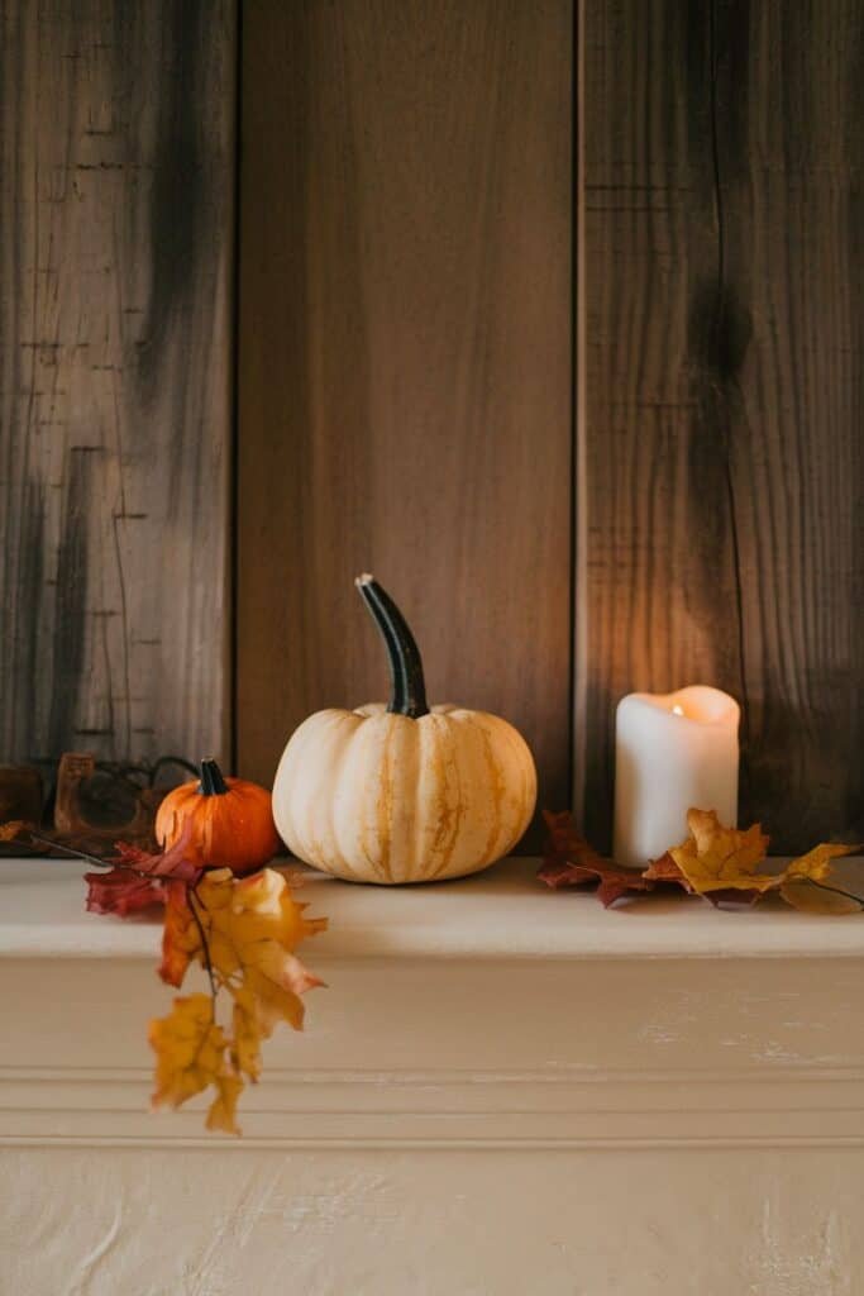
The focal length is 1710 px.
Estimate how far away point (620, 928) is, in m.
0.975
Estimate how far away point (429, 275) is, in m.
1.189
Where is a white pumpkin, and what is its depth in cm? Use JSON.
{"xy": [402, 780], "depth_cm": 100.3}
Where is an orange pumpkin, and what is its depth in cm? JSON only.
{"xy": [220, 819], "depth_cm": 102.0}
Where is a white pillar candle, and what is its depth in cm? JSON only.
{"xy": [672, 767], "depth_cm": 106.3}
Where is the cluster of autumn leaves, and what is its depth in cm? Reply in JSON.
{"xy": [237, 975], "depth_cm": 96.9}
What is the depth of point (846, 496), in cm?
115.4
